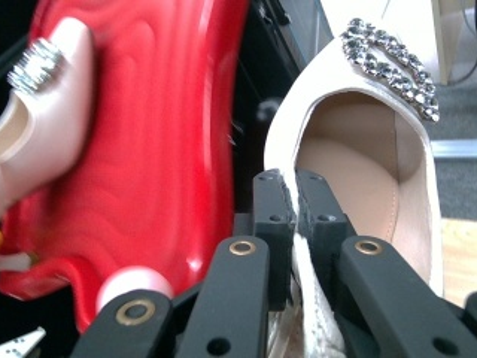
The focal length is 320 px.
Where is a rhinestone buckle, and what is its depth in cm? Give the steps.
Position in the image: (33, 70)
Opposite edges: (20, 90), (52, 45)
Size in the image = √((52 − 20)² + (90 − 45)²) = 55 px
Real size ≈ 4.0 cm
Depth = focal length × real size / size in the image = 320 × 4.0 / 55 = 23.3 cm
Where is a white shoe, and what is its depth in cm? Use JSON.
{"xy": [348, 133], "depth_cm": 16.5}
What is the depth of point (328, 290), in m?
0.08
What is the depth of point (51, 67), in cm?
22.4
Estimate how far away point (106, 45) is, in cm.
25.7
